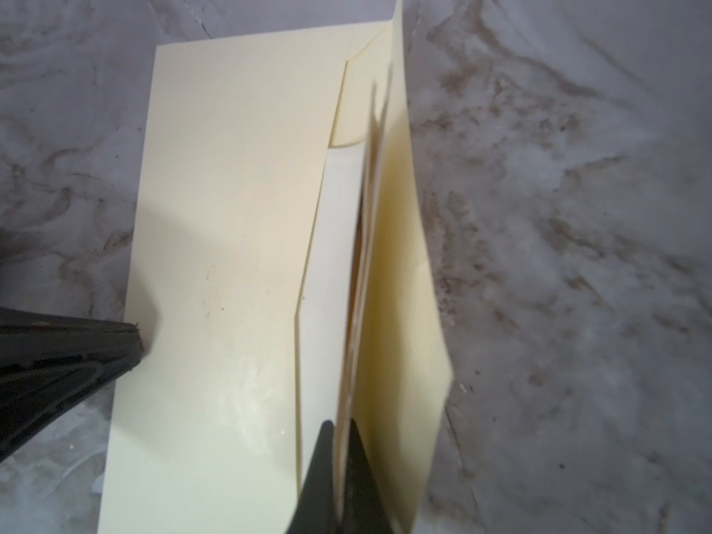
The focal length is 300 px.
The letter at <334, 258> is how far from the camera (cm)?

Approximately 11.4 centimeters

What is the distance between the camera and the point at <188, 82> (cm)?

Approximately 13.1 centimeters

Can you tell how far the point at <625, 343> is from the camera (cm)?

Approximately 9.8 centimeters

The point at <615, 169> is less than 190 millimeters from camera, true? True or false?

True

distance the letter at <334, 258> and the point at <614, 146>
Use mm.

Approximately 99 millimeters

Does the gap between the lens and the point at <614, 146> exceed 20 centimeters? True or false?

False

